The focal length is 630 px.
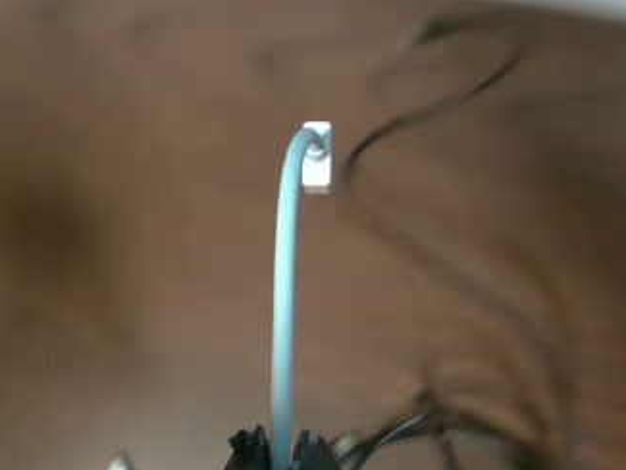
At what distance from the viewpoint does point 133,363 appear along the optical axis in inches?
17.91

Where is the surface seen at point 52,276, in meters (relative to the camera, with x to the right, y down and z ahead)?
(-0.203, 0.032, 0.473)

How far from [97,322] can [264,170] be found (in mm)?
176

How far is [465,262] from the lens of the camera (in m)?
0.477

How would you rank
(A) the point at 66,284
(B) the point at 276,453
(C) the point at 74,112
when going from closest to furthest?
(B) the point at 276,453 → (A) the point at 66,284 → (C) the point at 74,112

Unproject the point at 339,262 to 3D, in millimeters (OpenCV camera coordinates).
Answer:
(19, 22, 477)

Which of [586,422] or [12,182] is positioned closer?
[586,422]

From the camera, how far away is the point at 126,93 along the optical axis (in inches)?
20.35

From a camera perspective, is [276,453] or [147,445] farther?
[147,445]

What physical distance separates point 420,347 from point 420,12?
0.278 meters

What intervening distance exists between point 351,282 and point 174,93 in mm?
214

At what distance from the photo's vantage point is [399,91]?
1.693ft

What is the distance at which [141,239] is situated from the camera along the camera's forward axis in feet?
1.581

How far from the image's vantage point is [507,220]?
1.594 feet

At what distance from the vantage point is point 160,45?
1.737 ft

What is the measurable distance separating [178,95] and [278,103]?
0.083 meters

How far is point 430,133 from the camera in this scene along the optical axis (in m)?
0.506

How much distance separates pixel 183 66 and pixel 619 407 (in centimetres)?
42.3

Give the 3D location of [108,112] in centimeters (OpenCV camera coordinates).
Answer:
(-17.0, -10.1, 51.2)

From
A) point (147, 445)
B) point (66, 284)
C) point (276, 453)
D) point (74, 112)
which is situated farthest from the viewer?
point (74, 112)

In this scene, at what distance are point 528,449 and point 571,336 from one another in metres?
0.087

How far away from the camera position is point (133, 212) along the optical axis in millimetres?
488

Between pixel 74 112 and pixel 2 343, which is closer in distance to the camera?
pixel 2 343
